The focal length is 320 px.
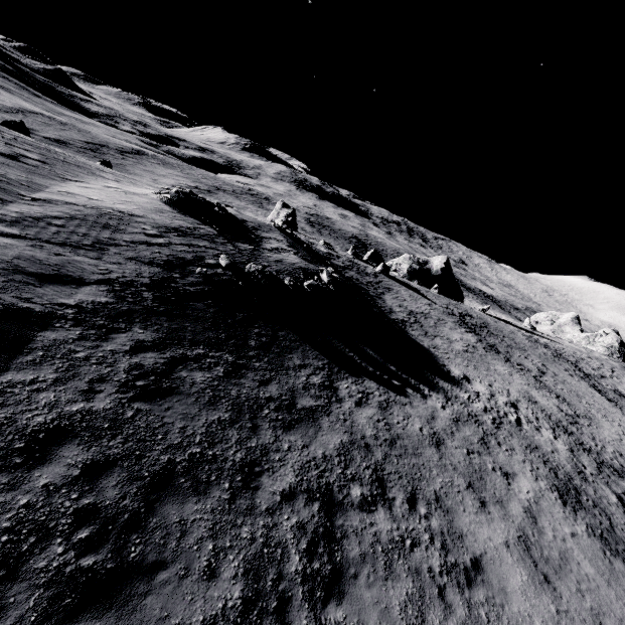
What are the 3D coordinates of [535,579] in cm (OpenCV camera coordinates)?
(615, 734, 902)

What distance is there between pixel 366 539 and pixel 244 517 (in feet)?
10.3

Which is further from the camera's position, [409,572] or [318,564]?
[409,572]

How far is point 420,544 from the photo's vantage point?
840cm

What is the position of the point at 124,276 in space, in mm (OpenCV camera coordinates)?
(-7336, -1415, 12450)

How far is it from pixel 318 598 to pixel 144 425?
16.3 ft

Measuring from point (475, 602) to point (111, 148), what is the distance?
8255 cm

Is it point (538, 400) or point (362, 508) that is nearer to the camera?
point (362, 508)

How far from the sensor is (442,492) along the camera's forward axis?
10536 millimetres

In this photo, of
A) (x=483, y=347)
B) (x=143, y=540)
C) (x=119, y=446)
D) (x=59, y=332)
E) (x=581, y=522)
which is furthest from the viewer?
(x=483, y=347)

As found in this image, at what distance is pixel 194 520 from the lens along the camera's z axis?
242 inches

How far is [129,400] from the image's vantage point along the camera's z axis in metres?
7.62

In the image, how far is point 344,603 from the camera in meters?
6.28

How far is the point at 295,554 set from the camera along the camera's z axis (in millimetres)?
6666

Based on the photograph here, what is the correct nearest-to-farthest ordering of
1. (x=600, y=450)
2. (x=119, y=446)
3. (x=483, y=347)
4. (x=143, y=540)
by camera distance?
(x=143, y=540)
(x=119, y=446)
(x=600, y=450)
(x=483, y=347)

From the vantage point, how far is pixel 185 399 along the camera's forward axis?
8.64m

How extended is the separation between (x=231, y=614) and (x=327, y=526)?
289 centimetres

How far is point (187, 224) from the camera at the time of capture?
19031 mm

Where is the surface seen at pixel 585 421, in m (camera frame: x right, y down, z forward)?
(19.36, 7.71, 23.18)

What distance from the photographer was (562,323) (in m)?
76.6

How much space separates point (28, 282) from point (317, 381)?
1007cm

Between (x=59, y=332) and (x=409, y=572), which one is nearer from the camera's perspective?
(x=409, y=572)

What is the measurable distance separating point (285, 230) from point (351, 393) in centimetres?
1994
